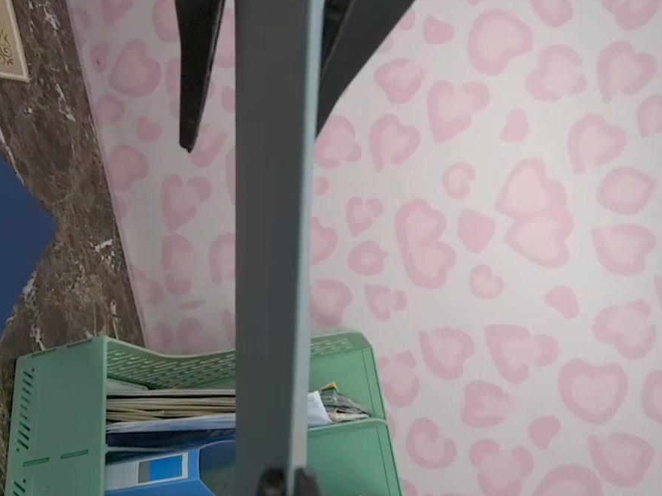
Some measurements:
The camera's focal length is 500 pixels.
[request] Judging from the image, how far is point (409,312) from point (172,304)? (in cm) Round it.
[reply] 31 centimetres
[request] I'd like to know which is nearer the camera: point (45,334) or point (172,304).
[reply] point (45,334)
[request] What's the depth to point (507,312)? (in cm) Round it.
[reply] 62 centimetres
